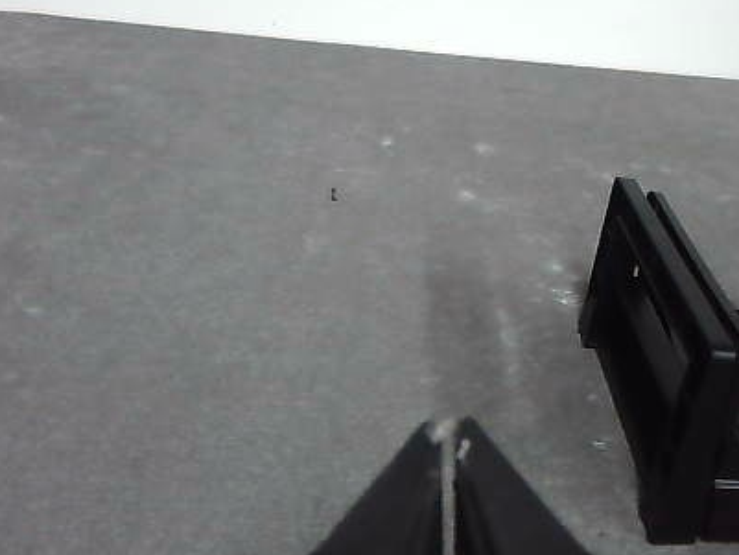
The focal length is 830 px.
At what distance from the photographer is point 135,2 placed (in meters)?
0.71

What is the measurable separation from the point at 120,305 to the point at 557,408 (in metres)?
0.19

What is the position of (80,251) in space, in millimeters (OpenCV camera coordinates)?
(-135, -12, 409)

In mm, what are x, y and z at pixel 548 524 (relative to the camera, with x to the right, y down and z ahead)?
(19, 27, 90)

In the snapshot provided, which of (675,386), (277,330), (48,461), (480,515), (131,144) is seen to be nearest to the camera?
(480,515)

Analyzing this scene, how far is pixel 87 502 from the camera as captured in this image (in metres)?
0.28

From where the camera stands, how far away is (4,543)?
0.877 ft

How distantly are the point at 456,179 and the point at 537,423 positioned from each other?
0.22 metres

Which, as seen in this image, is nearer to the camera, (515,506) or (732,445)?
(515,506)

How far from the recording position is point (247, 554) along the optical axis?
0.872ft

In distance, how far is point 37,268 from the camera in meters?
0.39

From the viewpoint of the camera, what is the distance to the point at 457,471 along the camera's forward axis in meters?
0.11

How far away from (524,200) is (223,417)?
0.792 feet

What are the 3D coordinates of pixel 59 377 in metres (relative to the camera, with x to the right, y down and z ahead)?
(-0.116, 0.037, 0.333)

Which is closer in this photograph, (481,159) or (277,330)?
(277,330)

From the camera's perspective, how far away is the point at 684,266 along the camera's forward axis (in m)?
0.27

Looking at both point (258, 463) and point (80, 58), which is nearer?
point (258, 463)

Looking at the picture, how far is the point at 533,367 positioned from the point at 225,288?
0.471 ft

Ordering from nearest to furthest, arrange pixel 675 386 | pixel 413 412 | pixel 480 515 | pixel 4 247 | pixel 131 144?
pixel 480 515 < pixel 675 386 < pixel 413 412 < pixel 4 247 < pixel 131 144

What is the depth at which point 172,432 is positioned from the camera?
31.0 centimetres

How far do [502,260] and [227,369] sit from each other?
156 millimetres

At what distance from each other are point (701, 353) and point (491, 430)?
0.322ft

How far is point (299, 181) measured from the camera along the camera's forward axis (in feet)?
1.60
